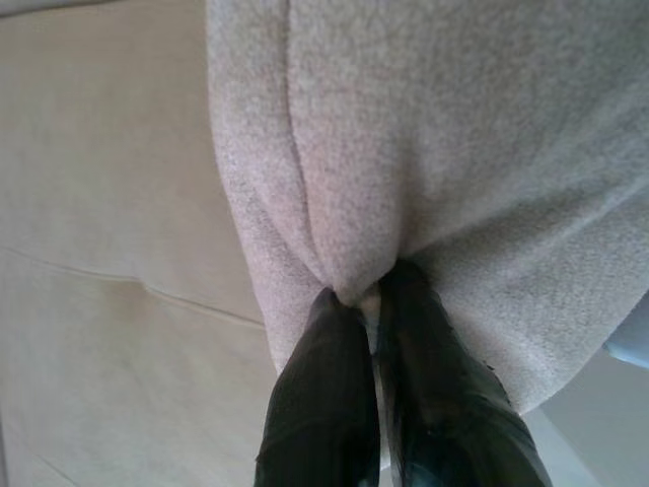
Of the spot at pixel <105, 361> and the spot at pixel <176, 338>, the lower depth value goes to the spot at pixel <176, 338>.
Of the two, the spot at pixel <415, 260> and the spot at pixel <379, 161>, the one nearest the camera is the spot at pixel <379, 161>.
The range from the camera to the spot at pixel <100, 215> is 0.422 meters.
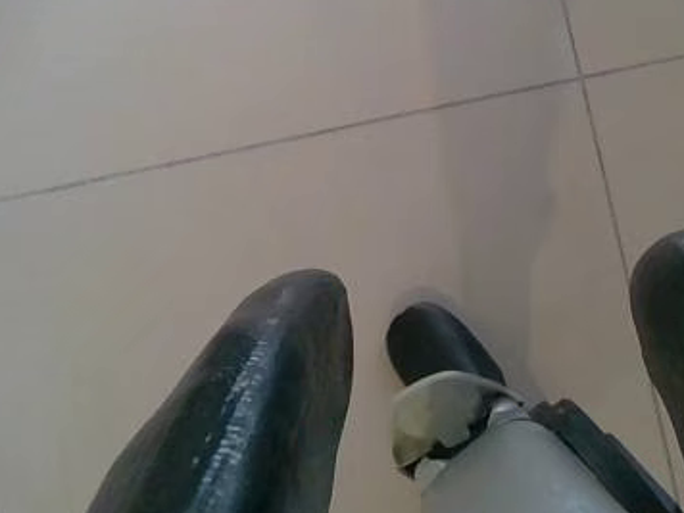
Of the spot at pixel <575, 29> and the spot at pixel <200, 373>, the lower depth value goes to the spot at pixel <200, 373>.
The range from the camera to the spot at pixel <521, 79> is 0.660 meters.
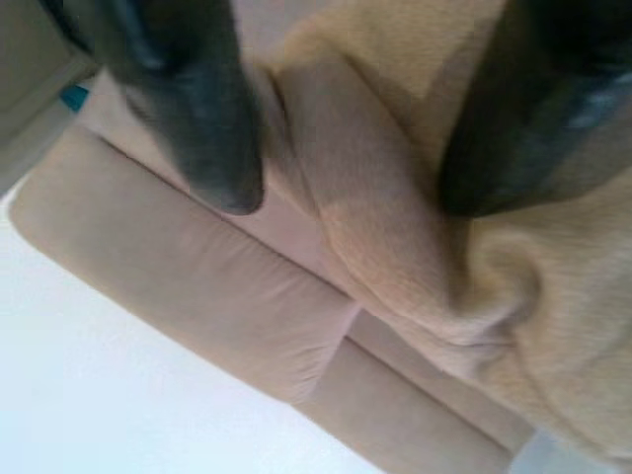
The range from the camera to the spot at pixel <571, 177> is 0.081 meters.
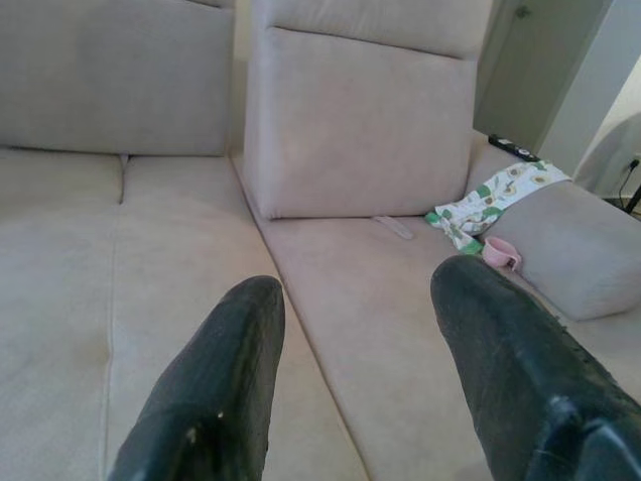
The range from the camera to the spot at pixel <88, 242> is 0.751 meters.
